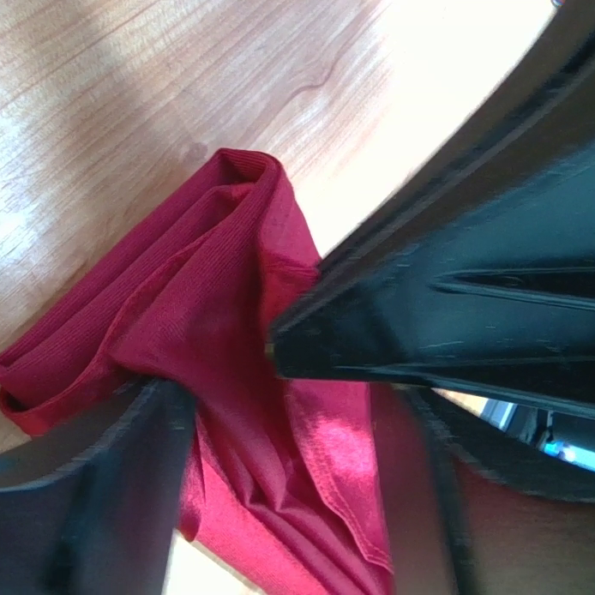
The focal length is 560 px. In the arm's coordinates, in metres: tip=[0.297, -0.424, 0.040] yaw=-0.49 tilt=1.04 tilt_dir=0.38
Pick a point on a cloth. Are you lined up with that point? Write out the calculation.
Cloth: at (295, 422)
Spot straight below the gripper: (282, 362)
Offset right in the image ~ -0.012 m, after correcting for the viewing angle (in raw pixels, the point is right of the landing spot)
Offset up in the image ~ -0.009 m
Image right, in the arm's axes = (cos(yaw), sin(yaw)) = (cos(-0.49), sin(-0.49)) = (0.882, -0.471)
Image up, in the arm's axes = (-sin(yaw), cos(yaw)) = (0.471, 0.882)
Move = offset right * image right + offset up * image up = -0.012 * (0.882, -0.471) + (-0.009) * (0.471, 0.882) = (-0.015, -0.002) m
New position = tip + move = (0.297, -0.424) + (-0.015, -0.002) = (0.282, -0.426) m
Distance to move = sqrt((-0.015)**2 + (-0.002)**2) = 0.015 m
Lined up (within 0.02 m)? 0.015 < 0.02, so yes
